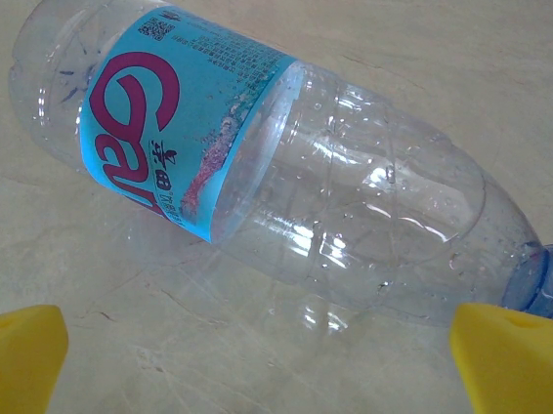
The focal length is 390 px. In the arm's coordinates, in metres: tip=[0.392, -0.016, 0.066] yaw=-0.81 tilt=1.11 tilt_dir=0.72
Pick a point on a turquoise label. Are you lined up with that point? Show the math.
Turquoise label: at (190, 121)
Spot straight below the gripper: (247, 367)
Error right in the image ≈ -0.019 m
Error up in the image ≈ 0.047 m
Image right, in the arm's axes = (cos(yaw), sin(yaw)) = (cos(-0.81), sin(-0.81)) = (0.689, -0.724)
Image up, in the arm's axes = (-sin(yaw), cos(yaw)) = (0.724, 0.689)
Move = error right × image right + error up × image up = -0.019 × (0.689, -0.724) + 0.047 × (0.724, 0.689) = (0.021, 0.046) m
New position = tip + move = (0.392, -0.016) + (0.021, 0.046) = (0.413, 0.030) m
Length of the move = √(0.021² + 0.046²) = 0.051 m
Lined up (within 0.02 m)? 0.051 ≥ 0.02, so no
